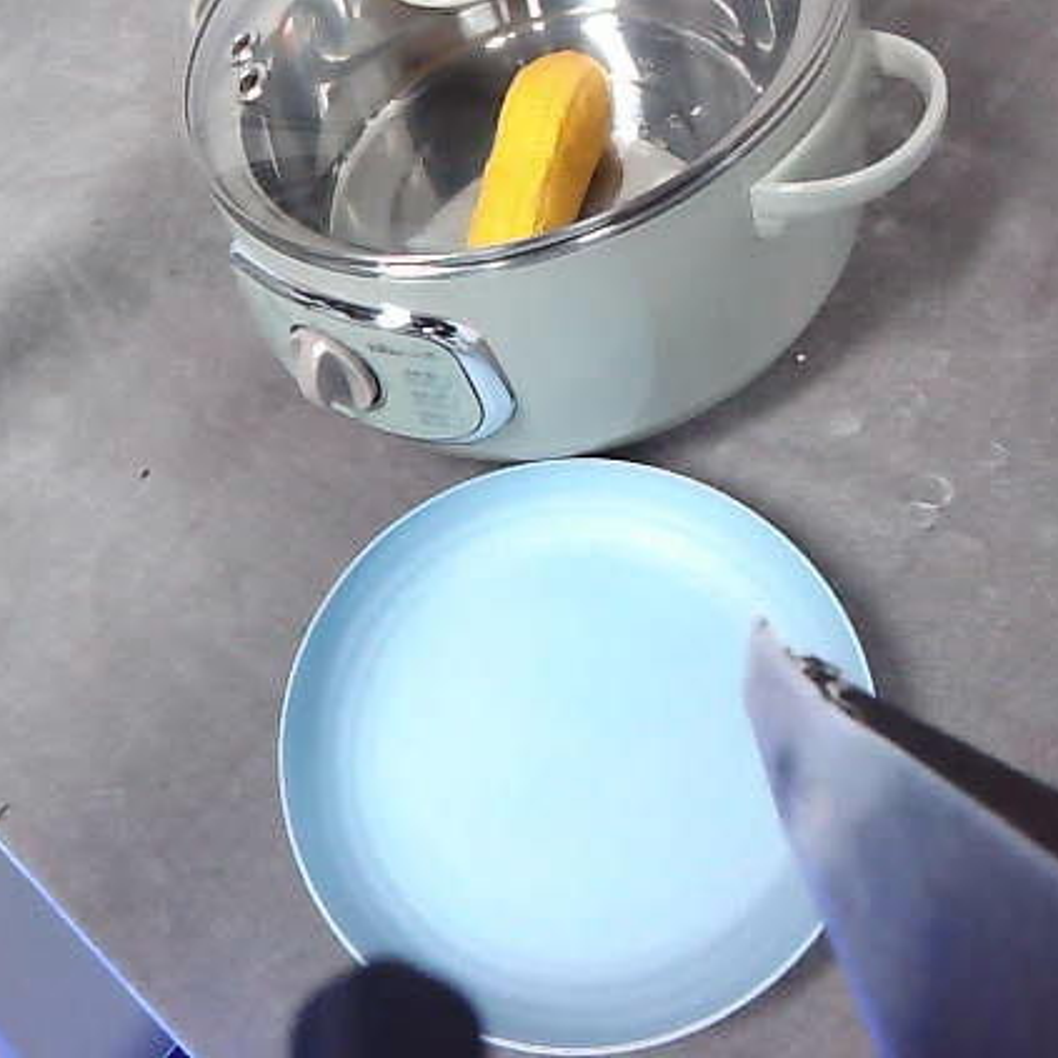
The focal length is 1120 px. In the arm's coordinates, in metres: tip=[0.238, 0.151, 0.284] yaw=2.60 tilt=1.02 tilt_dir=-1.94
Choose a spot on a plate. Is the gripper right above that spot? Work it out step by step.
Plate: at (574, 746)
Spot straight below the gripper: (597, 1034)
Error right in the picture ≈ 0.002 m
Error up in the picture ≈ 0.088 m
Picture right, in the arm's axes = (cos(yaw), sin(yaw)) = (cos(2.60), sin(2.60)) = (-0.857, 0.516)
Picture up, in the arm's axes = (-sin(yaw), cos(yaw)) = (-0.516, -0.857)
Move = error right · picture right + error up · picture up = 0.002 · (-0.857, 0.516) + 0.088 · (-0.516, -0.857) = (-0.047, -0.074) m
Target = tip + move = (0.238, 0.151) + (-0.047, -0.074) = (0.191, 0.077) m
Distance to move = √((-0.047)² + (-0.074)²) = 0.088 m
Lined up (within 0.02 m)? 0.088 ≥ 0.02, so no
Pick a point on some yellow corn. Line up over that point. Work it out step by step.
Yellow corn: at (536, 146)
Spot straight below the gripper: (597, 1034)
Error right in the picture ≈ 0.019 m (measured in the arm's xy plane; from this camera angle, the point appears left of the landing spot)
Error up in the picture ≈ 0.287 m
Picture right, in the arm's axes = (cos(yaw), sin(yaw)) = (cos(2.60), sin(2.60)) = (-0.857, 0.516)
Picture up, in the arm's axes = (-sin(yaw), cos(yaw)) = (-0.516, -0.857)
Move = error right · picture right + error up · picture up = 0.019 · (-0.857, 0.516) + 0.287 · (-0.516, -0.857) = (-0.164, -0.236) m
Target = tip + move = (0.238, 0.151) + (-0.164, -0.236) = (0.074, -0.085) m
Distance to move = √((-0.164)² + (-0.236)²) = 0.287 m
Lined up before moving (within 0.02 m)? 0.287 ≥ 0.02, so no
